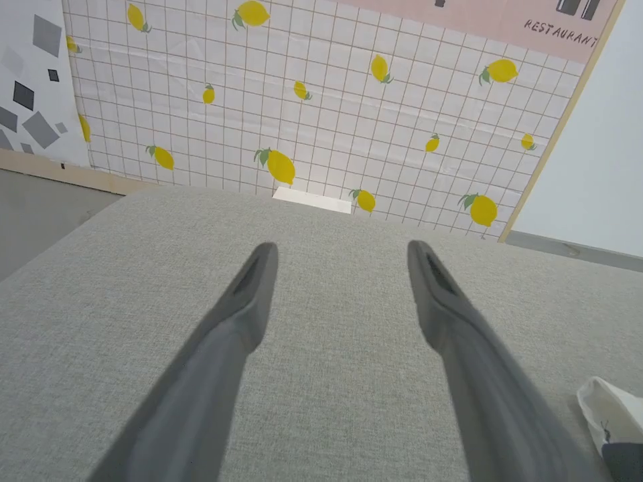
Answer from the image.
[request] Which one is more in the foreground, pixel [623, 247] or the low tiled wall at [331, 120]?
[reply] The low tiled wall at [331, 120]
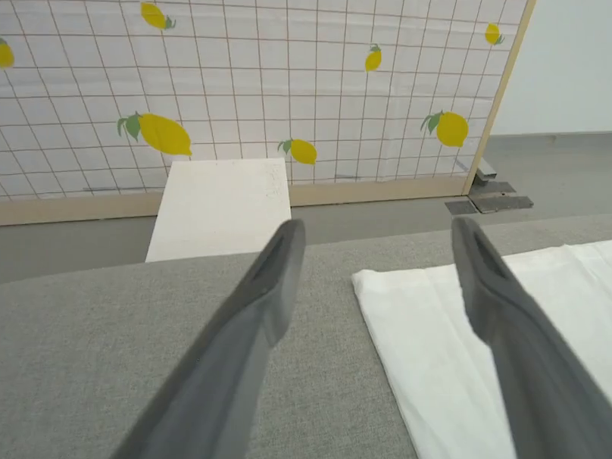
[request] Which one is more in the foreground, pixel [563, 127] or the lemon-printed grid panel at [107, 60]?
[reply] The lemon-printed grid panel at [107, 60]
